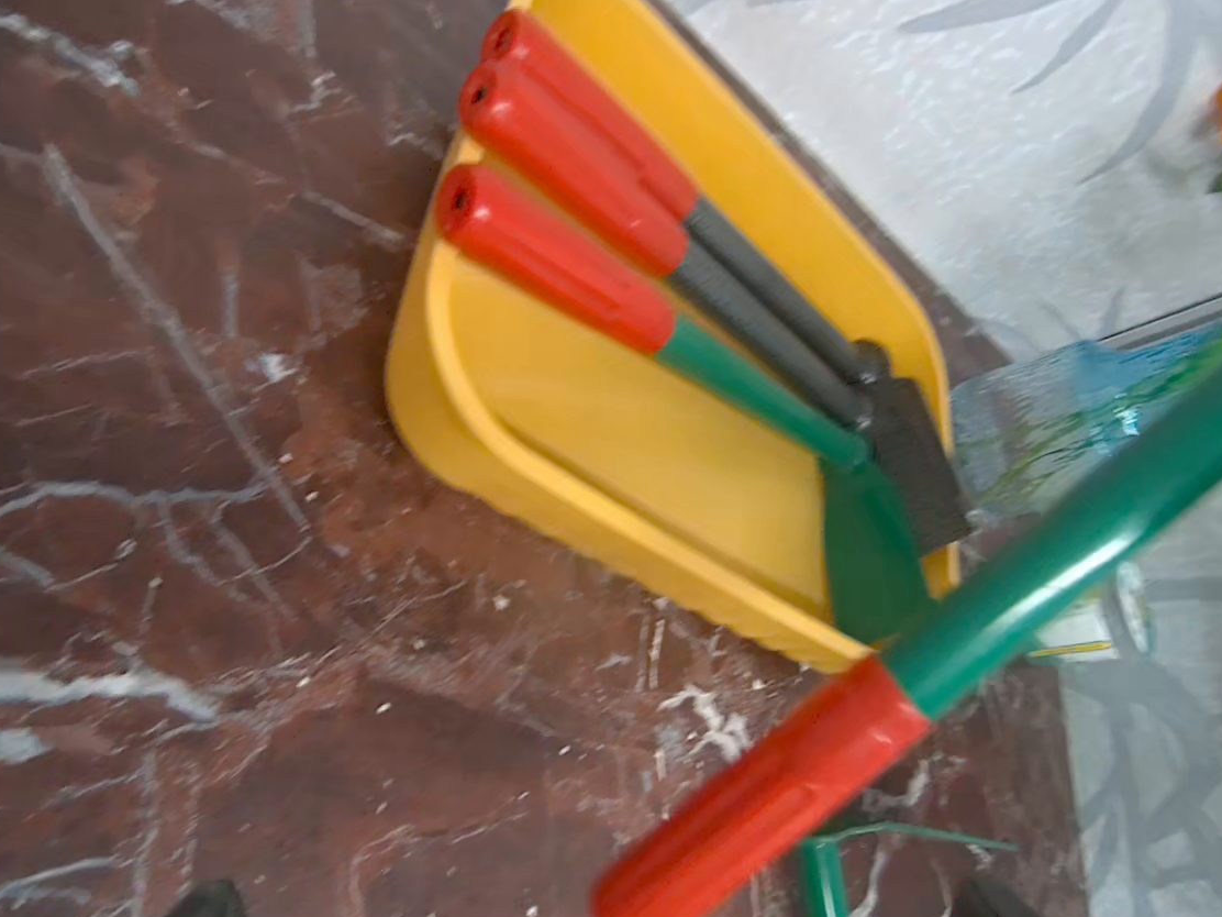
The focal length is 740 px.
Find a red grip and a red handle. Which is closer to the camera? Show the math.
Red grip: pixel (846, 736), depth ≈ 19.9 cm
Red handle: pixel (517, 40), depth ≈ 25.6 cm
Depths: 19.9 < 25.6
Closer: red grip
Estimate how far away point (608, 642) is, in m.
0.35
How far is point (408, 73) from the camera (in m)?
0.35
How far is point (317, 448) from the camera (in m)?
0.28
